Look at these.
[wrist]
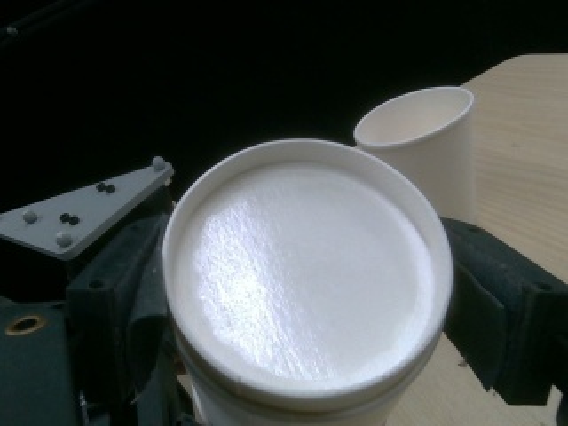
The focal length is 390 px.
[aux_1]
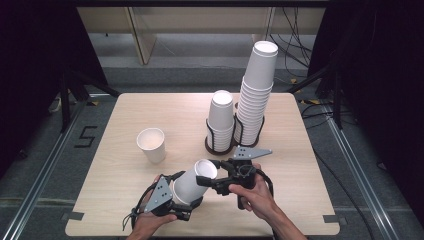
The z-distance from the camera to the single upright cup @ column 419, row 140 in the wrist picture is 264 mm.
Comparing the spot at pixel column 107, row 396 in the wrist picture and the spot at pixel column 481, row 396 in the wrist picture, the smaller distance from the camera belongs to the spot at pixel column 107, row 396 in the wrist picture.
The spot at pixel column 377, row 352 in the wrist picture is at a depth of 73 mm.
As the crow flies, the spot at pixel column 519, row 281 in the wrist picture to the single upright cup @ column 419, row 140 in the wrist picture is 208 mm.
